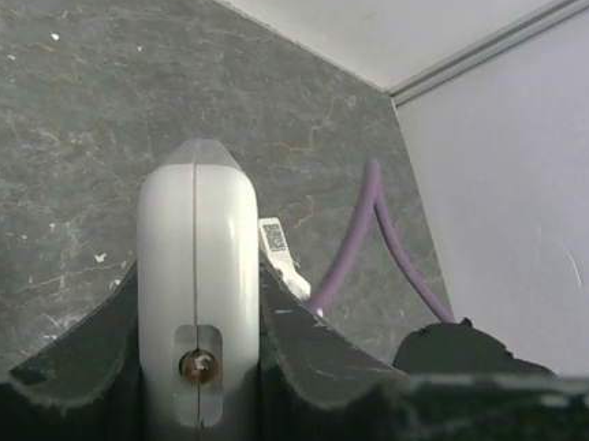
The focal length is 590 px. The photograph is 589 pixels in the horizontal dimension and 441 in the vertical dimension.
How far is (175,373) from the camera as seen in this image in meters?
0.08

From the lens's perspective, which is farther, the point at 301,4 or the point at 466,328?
the point at 301,4

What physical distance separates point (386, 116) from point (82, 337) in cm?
92.3

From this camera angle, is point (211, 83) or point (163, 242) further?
point (211, 83)

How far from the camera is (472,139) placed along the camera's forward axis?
0.97 meters

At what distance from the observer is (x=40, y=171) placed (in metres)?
0.43

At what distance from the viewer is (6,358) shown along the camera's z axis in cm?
36.9

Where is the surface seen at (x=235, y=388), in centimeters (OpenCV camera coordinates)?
(-0.8, 2.3, 8.1)

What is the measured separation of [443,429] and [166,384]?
54 millimetres

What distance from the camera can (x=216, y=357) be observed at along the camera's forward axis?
0.266ft

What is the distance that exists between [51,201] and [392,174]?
58.8 cm

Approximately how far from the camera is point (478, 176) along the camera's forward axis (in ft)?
3.13

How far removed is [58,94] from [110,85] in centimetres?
6.1

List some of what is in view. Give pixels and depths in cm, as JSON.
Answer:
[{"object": "remote", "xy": [198, 266], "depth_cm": 8.0}]

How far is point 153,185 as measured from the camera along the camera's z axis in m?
0.08

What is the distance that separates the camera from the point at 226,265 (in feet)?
0.26

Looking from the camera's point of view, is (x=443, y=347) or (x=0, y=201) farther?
(x=0, y=201)

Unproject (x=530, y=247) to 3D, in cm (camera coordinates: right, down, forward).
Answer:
(32.9, 3.7, 89.2)
